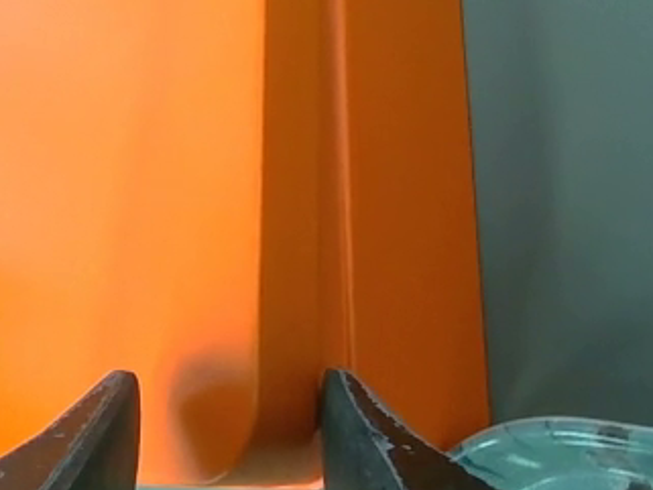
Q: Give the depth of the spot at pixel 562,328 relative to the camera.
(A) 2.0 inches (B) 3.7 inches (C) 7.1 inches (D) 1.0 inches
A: C
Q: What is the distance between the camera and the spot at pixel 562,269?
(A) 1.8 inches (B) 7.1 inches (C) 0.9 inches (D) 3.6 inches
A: B
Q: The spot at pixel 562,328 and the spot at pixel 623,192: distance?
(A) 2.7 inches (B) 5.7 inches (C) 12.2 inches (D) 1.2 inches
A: D
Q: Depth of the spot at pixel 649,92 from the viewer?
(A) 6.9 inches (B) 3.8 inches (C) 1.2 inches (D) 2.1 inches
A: A
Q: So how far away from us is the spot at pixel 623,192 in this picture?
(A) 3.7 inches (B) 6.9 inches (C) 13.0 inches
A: B
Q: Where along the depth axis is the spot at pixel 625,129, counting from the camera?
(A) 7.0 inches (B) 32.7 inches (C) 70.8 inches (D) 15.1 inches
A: A
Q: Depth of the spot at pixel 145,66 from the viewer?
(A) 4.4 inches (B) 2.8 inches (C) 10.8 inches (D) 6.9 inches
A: D
